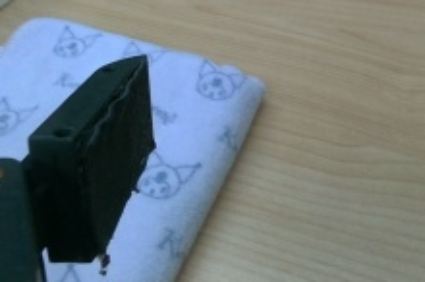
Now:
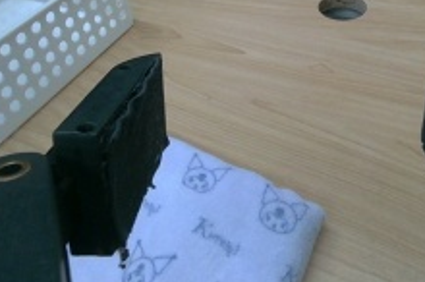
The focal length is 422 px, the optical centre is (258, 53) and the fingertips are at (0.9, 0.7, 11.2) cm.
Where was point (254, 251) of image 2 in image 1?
[191, 117]
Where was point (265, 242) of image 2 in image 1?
[202, 108]
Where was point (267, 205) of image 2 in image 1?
[204, 77]
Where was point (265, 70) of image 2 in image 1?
out of view
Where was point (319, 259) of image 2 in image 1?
[260, 130]
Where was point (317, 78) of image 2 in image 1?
out of view
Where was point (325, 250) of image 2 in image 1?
[266, 122]
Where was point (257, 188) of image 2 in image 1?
[195, 64]
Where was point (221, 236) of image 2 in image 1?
[157, 107]
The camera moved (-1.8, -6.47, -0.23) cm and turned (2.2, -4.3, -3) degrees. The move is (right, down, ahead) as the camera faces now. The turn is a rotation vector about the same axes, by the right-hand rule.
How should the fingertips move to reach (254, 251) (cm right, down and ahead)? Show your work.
In image 1: (191, 117)
Lens distortion: small
Without the rotation = (191, 117) rotated by (-2.2, 4.3, 3) degrees = (219, 130)
Parallax in y = 130 - 251 = -121 px
Pixels from centre = 130 - 53 = 77 px
Depth = (focal length * move down - pixels from centre * move ahead) / parallax = (422 * (-6.47) - 77 * (-0.23)) / (-121) = (-2730.34 - (-17.71)) / (-121) = -2712.63 / (-121) = 22.4 cm
Right of the camera = (x - centre x) * depth / focal length = (254 - 258) * 22.4 / 422 = -0.2 cm
Down from the camera = (y - centre y) * depth / focal length = (251 - 53) * 22.4 / 422 = 10.5 cm
Offset = (right, down, depth) - fingertips = (-0.2, 10.5, 22.4) - (0.9, 0.7, 11.2) = (-1.1, 9.8, 11.2) cm
Would the fingertips close on that exact spot? no
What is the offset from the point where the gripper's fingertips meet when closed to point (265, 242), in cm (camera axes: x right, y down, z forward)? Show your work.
In image 1: (202, 108)
Lens distortion: small
Without the rotation = (202, 108) rotated by (-2.2, 4.3, 3) degrees = (231, 122)
Parallax in y = 122 - 242 = -120 px
Pixels from centre = 122 - 53 = 69 px
Depth = (focal length * move down - pixels from centre * move ahead) / parallax = (422 * (-6.47) - 69 * (-0.23)) / (-120) = (-2730.34 - (-15.87)) / (-120) = -2714.47 / (-120) = 22.6 cm
Right of the camera = (x - centre x) * depth / focal length = (265 - 258) * 22.6 / 422 = 0.4 cm
Down from the camera = (y - centre y) * depth / focal length = (242 - 53) * 22.6 / 422 = 10.1 cm
Offset = (right, down, depth) - fingertips = (0.4, 10.1, 22.6) - (0.9, 0.7, 11.2) = (-0.5, 9.4, 11.4) cm
Would the fingertips close on that exact spot? no
